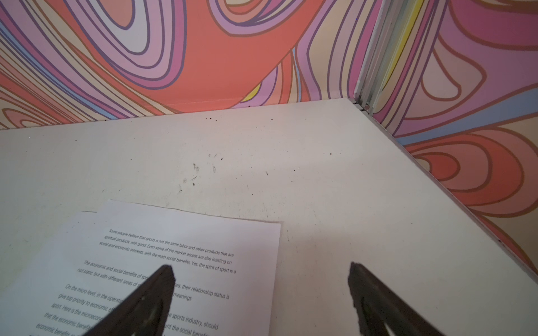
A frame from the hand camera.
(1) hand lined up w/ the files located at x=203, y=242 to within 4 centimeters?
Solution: No
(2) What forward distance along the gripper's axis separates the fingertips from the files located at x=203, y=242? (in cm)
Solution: 7.6 centimeters
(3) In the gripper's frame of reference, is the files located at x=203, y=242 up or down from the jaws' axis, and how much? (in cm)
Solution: 6.1 centimeters down
